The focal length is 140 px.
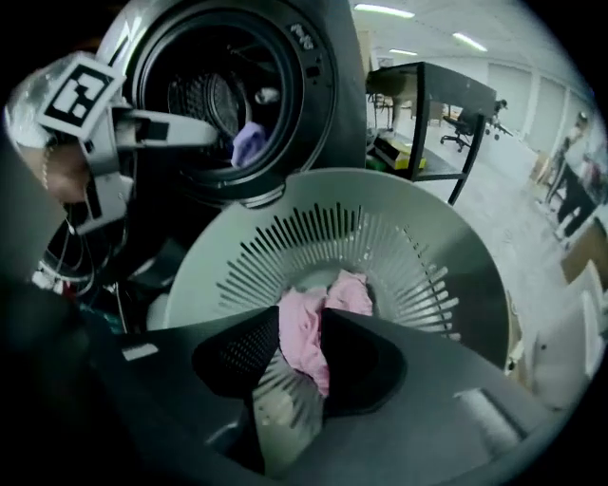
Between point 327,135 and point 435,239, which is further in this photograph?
point 327,135

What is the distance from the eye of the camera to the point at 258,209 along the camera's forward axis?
23.9 centimetres

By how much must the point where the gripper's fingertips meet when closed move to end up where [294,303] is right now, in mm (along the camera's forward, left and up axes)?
(207, 11, -91)

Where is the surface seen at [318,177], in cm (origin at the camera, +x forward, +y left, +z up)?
(21.4, -2.5, 10.0)

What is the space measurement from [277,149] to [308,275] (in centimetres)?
31.5

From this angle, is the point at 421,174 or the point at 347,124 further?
the point at 421,174

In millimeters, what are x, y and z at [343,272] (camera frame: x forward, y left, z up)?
(372, -108, -87)

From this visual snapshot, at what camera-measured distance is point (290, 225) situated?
0.283m

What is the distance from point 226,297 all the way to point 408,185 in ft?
1.042

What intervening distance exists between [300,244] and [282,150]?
206 mm

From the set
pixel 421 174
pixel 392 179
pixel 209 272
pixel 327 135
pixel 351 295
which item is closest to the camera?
pixel 392 179

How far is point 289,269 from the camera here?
1.192 feet

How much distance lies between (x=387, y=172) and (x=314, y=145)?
25.57 inches

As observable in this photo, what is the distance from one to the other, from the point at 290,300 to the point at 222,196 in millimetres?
320

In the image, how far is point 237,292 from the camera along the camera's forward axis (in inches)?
9.48

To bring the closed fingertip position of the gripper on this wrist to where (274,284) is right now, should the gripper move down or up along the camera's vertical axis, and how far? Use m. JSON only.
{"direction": "down", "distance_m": 0.053}

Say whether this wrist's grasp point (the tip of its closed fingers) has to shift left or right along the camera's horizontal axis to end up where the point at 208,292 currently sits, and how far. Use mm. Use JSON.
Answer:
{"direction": "left", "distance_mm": 136}

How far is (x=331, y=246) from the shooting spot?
0.335 m

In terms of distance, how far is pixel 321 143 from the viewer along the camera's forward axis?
0.778ft

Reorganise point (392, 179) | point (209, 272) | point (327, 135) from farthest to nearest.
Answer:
point (327, 135), point (209, 272), point (392, 179)

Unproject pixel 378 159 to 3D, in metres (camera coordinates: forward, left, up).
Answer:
(0.709, -0.436, 0.467)

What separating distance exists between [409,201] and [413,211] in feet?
0.044

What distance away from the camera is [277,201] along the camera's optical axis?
24.5 cm

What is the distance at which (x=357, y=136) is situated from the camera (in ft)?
0.744

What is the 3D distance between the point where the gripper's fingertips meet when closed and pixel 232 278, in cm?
16.8

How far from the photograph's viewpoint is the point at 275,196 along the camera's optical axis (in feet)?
1.089

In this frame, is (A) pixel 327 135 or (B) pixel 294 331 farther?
(B) pixel 294 331
